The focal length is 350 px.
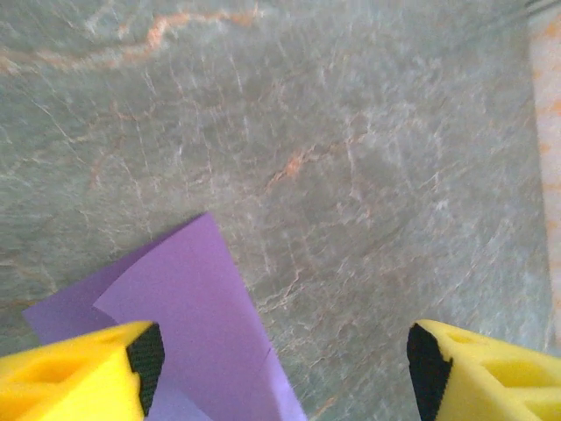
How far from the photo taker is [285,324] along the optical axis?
8.83 inches

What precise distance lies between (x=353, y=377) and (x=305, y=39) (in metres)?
0.257

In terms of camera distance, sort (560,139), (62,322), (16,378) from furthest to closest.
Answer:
(560,139) > (62,322) > (16,378)

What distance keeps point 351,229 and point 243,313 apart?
112 mm

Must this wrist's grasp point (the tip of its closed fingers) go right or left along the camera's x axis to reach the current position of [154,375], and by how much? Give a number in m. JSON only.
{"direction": "left", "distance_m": 0.034}

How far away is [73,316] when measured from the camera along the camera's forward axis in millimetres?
152

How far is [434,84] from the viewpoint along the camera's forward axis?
0.372 metres

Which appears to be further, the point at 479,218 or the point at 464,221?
the point at 479,218

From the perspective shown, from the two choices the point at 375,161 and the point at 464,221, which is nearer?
the point at 375,161

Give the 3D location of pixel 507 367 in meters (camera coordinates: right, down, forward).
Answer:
(0.047, 0.032, 0.069)

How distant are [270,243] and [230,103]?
3.57 inches

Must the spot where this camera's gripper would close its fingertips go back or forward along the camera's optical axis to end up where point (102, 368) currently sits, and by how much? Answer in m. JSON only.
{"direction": "back", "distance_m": 0.025}

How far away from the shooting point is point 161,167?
182 millimetres

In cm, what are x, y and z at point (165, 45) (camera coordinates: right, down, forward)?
(-6.1, -9.1, 18.7)

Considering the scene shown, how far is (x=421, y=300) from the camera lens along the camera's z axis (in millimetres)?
325

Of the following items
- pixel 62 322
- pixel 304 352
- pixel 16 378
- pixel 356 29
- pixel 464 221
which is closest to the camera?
pixel 16 378

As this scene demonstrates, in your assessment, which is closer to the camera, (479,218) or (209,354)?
(209,354)

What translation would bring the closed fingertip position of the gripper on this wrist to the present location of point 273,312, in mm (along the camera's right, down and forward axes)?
(-3, 30, 126)

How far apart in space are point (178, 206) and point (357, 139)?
164 mm

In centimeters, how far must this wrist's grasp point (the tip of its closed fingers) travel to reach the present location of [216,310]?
10.9

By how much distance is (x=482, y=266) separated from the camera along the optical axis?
0.414m

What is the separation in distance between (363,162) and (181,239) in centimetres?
16.8

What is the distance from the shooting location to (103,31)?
0.168 metres

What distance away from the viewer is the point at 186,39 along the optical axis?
195 mm

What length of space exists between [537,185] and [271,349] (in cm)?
57.9

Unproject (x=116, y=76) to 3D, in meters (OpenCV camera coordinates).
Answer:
(-0.080, -0.067, 0.171)

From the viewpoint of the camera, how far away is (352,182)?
27.6 cm
